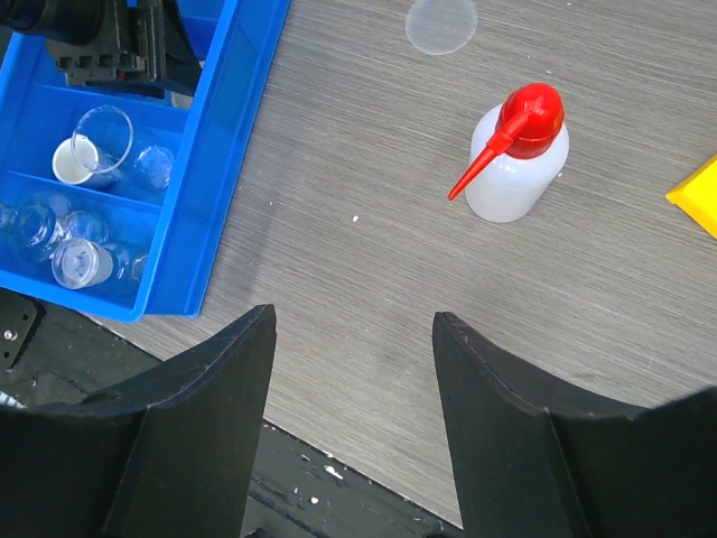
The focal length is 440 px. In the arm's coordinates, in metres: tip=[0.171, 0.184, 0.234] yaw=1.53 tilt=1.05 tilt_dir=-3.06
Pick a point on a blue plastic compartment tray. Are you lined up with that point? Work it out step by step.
Blue plastic compartment tray: at (235, 34)
Going straight down, the gripper lands at: (411, 333)
Gap right in the image ≈ -0.132 m
Gap up in the image ≈ 0.237 m
Image right, in the arm's axes = (cos(yaw), sin(yaw)) = (cos(1.53), sin(1.53)) = (0.041, 0.999)
Image up, in the arm's axes = (-sin(yaw), cos(yaw)) = (-0.999, 0.041)
Move = gap right × image right + gap up × image up = -0.132 × (0.041, 0.999) + 0.237 × (-0.999, 0.041) = (-0.242, -0.122) m
New position = tip + move = (0.171, 0.184) + (-0.242, -0.122) = (-0.071, 0.062) m
Distance to move = √((-0.242)² + (-0.122)²) = 0.271 m
Lined up (within 0.02 m)? 0.271 ≥ 0.02, so no
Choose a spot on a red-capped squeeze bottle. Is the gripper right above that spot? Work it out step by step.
Red-capped squeeze bottle: at (521, 140)
Going straight down, the gripper lands at: (411, 333)
Gap right in the image ≈ 0.072 m
Gap up in the image ≈ 0.100 m
Image right, in the arm's axes = (cos(yaw), sin(yaw)) = (cos(1.53), sin(1.53)) = (0.041, 0.999)
Image up, in the arm's axes = (-sin(yaw), cos(yaw)) = (-0.999, 0.041)
Move = gap right × image right + gap up × image up = 0.072 × (0.041, 0.999) + 0.100 × (-0.999, 0.041) = (-0.097, 0.076) m
New position = tip + move = (0.171, 0.184) + (-0.097, 0.076) = (0.074, 0.260) m
Distance to move = √((-0.097)² + 0.076²) = 0.123 m
Lined up (within 0.02 m)? 0.123 ≥ 0.02, so no
